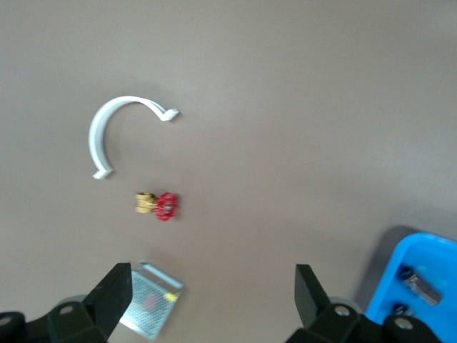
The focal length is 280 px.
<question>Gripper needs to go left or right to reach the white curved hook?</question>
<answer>Left.</answer>
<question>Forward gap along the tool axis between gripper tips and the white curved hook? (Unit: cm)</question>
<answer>About 35.3 cm.</answer>
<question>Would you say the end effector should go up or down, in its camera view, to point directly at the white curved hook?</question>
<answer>Up.</answer>
